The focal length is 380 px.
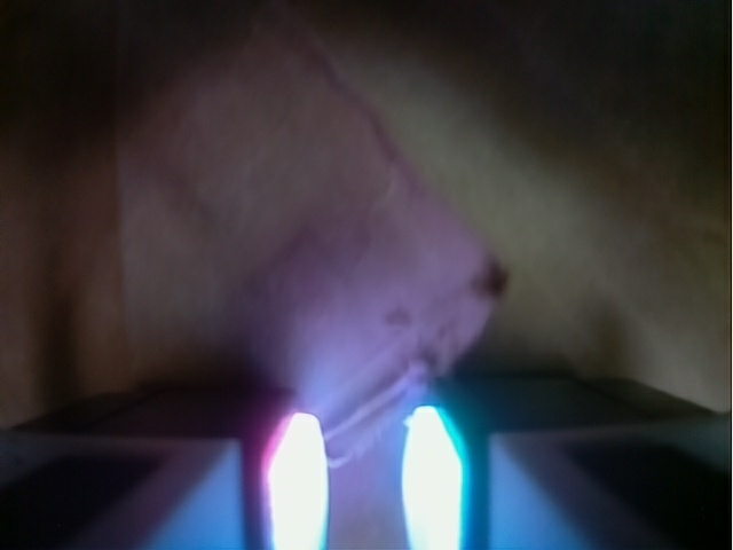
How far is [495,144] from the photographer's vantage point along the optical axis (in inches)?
2.48

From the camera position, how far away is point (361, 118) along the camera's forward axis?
61 millimetres

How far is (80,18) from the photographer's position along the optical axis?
0.187 ft

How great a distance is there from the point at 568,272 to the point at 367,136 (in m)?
0.042

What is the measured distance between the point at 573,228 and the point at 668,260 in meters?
0.021

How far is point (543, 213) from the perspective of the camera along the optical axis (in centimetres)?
6.5

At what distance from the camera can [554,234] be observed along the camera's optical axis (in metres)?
0.065

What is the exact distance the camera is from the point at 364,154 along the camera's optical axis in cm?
6.2

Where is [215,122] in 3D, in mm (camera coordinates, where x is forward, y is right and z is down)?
(60, -21, -26)

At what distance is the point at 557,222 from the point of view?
0.065 meters

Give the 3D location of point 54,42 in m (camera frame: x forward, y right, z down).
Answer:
(0.057, -0.050, -0.040)

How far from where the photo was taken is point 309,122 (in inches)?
2.40

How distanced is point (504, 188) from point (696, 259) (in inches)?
1.66

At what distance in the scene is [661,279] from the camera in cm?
6.7

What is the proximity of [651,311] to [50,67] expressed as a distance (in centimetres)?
11.5

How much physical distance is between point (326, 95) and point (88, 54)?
0.040 meters

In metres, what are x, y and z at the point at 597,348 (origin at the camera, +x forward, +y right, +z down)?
(0.067, 0.046, 0.013)
